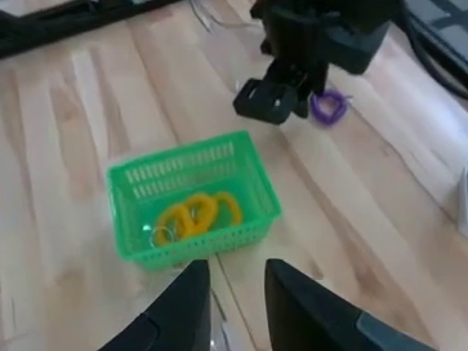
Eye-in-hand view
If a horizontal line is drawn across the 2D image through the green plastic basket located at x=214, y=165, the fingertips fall below it.
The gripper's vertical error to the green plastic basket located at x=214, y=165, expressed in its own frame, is 2.4 in down.
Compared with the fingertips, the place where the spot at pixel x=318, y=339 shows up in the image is lower.
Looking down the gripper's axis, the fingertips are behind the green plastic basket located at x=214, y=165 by 13.9 in.
